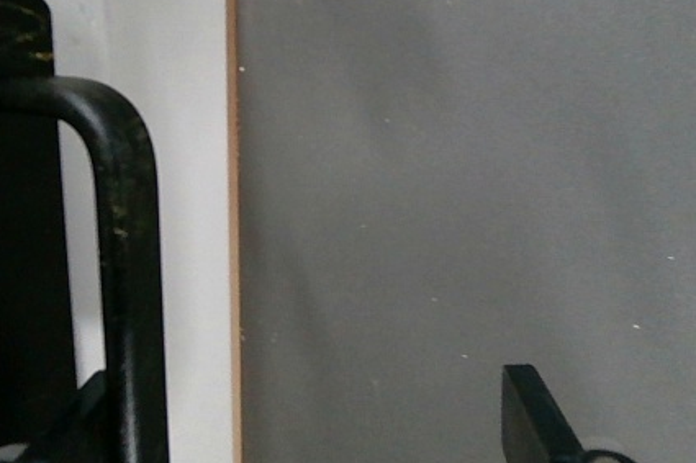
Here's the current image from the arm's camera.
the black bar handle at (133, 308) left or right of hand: left
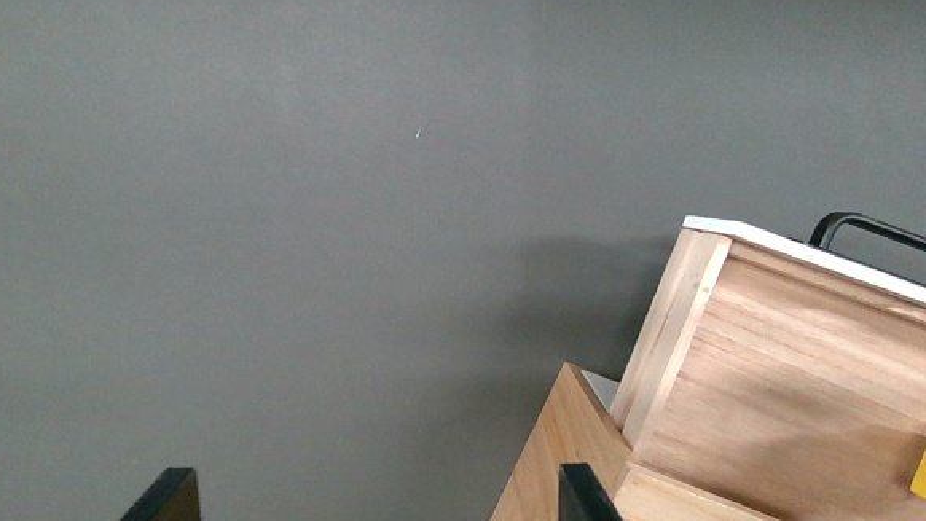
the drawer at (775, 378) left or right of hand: right
